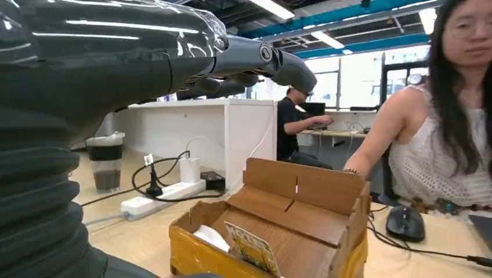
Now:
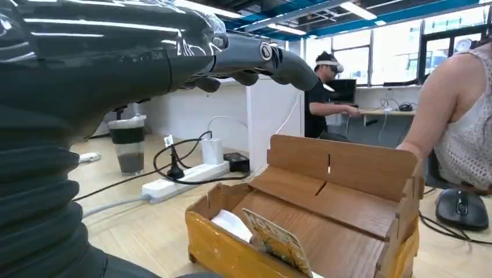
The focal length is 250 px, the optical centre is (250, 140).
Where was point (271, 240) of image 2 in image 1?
[247, 248]
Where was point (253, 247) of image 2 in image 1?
[232, 255]
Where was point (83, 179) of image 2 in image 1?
hidden
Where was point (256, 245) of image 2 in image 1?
[234, 254]
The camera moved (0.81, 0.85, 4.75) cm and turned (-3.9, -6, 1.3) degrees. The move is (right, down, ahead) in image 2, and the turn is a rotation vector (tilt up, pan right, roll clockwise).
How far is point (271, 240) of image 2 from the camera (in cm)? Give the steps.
In image 1: (247, 248)
Lens distortion: small
Corrected for the turn = (247, 248) rotated by (3.9, 6, -1.3) degrees = (275, 229)
Disparity in y = 229 - 240 = -11 px
Pixels from centre = 229 - 140 = 89 px
Depth = (focal length · move down - pixels from centre · move ahead) / disparity = (250 · 0.85 - 89 · 4.75) / (-11) = (212.5 - 422.75) / (-11) = -210.25 / (-11) = 19.1 cm
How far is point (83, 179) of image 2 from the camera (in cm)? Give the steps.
In image 1: hidden, so can't triangulate
Depth ≈ 63.9 cm
